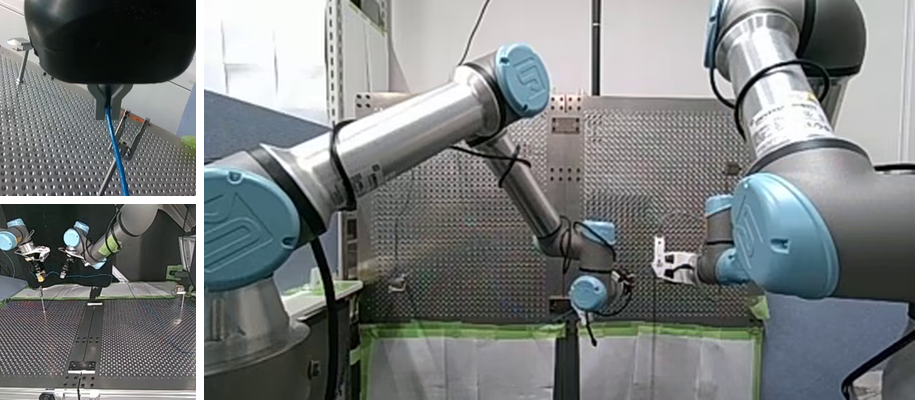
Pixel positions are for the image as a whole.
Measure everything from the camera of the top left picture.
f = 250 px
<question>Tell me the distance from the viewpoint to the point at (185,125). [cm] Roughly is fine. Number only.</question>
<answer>84</answer>
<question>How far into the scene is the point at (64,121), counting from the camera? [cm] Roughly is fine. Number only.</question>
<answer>56</answer>
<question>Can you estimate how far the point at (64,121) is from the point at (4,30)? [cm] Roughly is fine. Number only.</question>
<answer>104</answer>
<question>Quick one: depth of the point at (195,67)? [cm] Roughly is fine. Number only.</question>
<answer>128</answer>
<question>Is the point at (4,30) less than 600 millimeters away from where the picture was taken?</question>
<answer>No</answer>
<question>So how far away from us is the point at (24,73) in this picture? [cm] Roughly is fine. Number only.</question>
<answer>72</answer>
